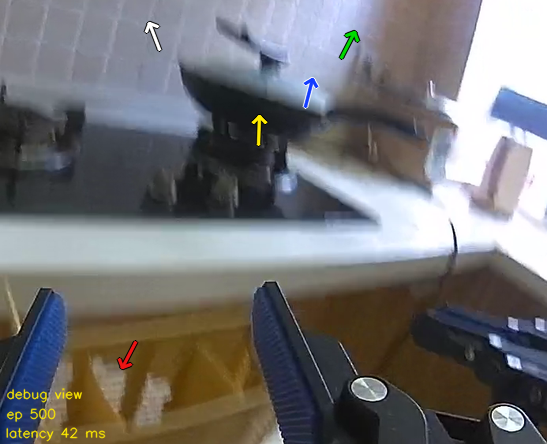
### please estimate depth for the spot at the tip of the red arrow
Approximately 29.6 cm

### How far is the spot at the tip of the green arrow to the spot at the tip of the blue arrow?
Approximately 19.8 cm

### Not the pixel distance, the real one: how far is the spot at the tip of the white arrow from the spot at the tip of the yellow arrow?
Approximately 37.1 cm

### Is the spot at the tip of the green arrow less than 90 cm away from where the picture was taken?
No

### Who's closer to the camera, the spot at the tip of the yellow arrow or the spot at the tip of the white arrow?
The spot at the tip of the yellow arrow

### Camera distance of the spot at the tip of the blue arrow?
Approximately 126.6 cm

